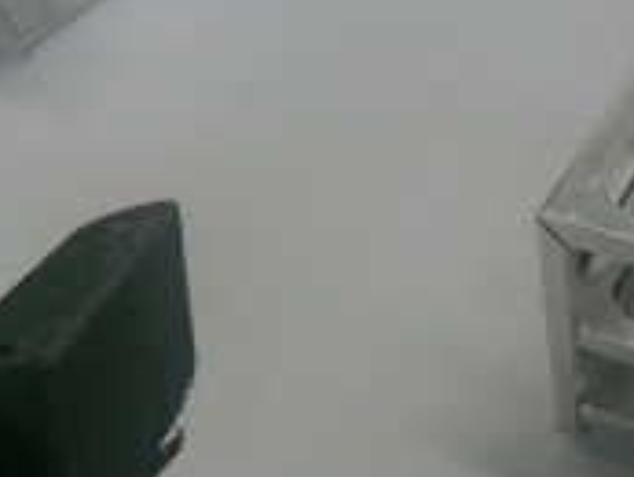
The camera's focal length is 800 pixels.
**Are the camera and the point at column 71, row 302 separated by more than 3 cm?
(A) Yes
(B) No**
(A) Yes

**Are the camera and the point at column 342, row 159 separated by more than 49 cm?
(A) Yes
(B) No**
(B) No

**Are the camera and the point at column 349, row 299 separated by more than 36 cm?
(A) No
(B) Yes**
(A) No

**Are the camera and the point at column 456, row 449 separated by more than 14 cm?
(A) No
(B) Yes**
(B) Yes

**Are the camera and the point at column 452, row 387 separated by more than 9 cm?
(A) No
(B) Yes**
(B) Yes

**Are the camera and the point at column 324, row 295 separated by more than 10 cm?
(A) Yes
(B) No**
(A) Yes

